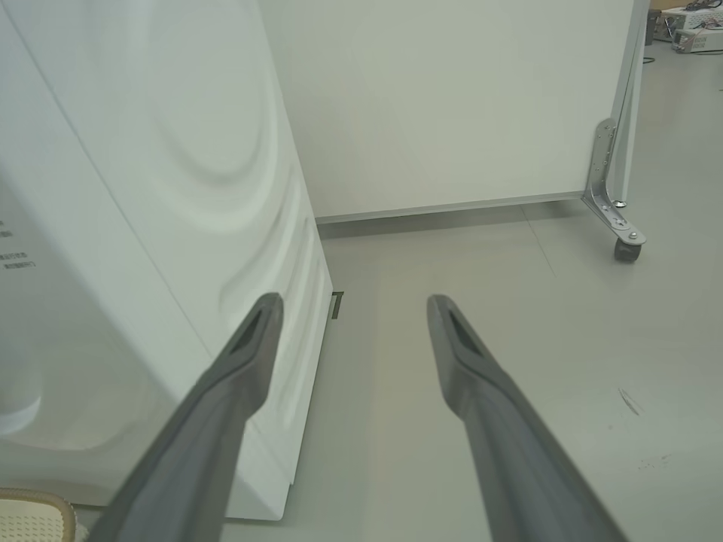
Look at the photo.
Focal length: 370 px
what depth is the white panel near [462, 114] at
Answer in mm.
703mm

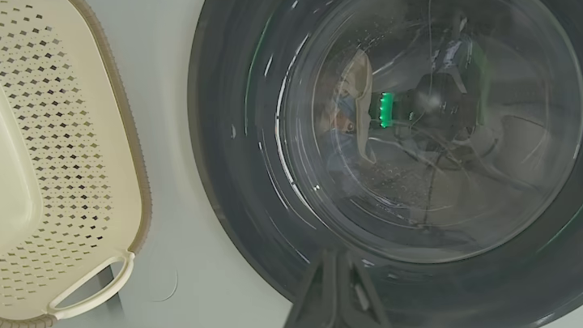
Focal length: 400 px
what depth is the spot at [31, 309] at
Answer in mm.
344mm

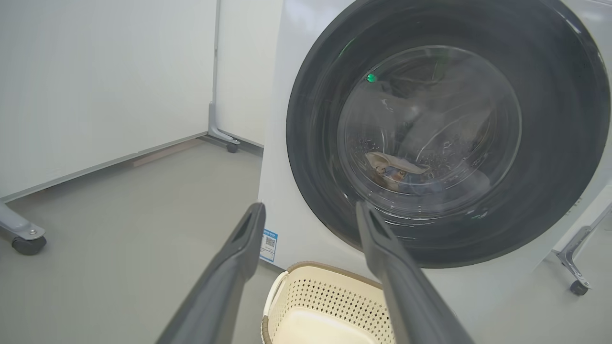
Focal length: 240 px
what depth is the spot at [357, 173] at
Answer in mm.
431mm

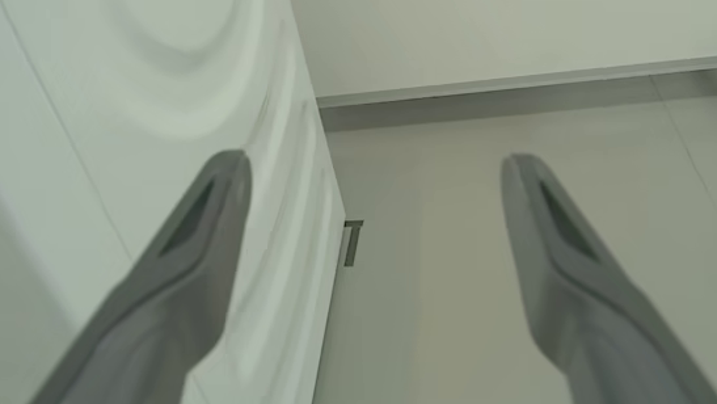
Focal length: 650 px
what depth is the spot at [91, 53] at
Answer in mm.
299mm

